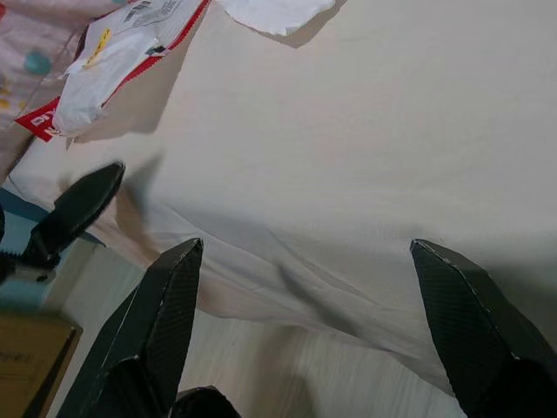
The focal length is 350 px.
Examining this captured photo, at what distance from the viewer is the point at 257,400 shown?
1.885 feet

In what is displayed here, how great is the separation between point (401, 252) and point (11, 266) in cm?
20.1

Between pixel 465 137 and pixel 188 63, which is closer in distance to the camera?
pixel 465 137

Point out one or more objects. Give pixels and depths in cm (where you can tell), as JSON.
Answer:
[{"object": "packet", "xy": [130, 52], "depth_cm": 24.1}, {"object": "tissue", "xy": [278, 10]}]

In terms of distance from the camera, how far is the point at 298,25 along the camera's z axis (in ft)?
0.626

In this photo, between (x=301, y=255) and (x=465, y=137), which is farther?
(x=301, y=255)

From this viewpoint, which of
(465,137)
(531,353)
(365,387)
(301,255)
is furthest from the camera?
(365,387)

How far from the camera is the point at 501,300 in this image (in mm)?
76

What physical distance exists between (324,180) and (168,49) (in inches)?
6.40

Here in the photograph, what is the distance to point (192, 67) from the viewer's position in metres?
0.239

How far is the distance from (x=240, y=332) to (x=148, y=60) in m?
0.544

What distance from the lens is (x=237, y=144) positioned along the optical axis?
178mm

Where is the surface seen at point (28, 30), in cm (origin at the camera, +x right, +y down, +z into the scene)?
(-24.2, -16.7, 34.1)

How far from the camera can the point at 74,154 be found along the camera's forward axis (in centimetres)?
30.4

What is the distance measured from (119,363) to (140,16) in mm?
277

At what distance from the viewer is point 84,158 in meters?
0.285

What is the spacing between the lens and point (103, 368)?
62mm

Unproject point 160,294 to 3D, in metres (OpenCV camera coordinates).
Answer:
(-0.026, 0.020, 0.077)
